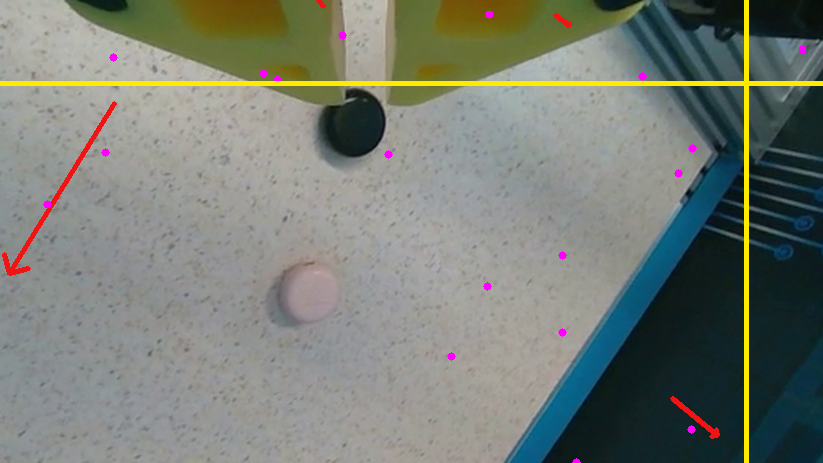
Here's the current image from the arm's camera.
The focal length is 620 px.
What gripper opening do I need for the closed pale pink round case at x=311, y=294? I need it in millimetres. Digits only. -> 47
